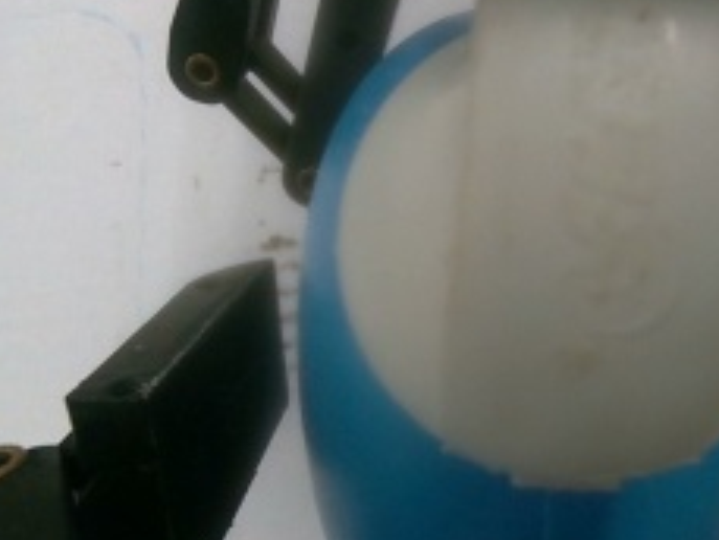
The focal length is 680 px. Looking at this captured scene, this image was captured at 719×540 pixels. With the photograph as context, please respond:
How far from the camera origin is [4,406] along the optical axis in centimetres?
32.5

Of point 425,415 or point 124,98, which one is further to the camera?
point 124,98

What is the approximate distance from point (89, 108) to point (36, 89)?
0.028 m

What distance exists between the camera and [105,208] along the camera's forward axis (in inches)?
12.97

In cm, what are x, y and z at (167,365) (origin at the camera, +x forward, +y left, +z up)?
(7.8, 2.0, -1.0)

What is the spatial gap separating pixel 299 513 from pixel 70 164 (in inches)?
7.44

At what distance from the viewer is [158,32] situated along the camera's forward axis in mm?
337

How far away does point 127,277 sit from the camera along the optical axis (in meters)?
0.323

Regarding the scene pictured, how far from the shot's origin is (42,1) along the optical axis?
0.349 meters

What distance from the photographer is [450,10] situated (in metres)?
0.314

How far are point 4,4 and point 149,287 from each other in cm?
15.6

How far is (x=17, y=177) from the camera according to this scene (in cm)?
33.9

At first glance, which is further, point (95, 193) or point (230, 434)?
point (95, 193)

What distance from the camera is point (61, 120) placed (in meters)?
0.339

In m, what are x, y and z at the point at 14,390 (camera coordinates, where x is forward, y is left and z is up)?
(0.325, 0.150, -0.054)

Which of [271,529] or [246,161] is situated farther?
[246,161]

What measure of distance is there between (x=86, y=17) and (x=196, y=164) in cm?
9.2

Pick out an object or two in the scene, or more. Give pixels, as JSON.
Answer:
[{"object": "cap", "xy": [582, 199]}]
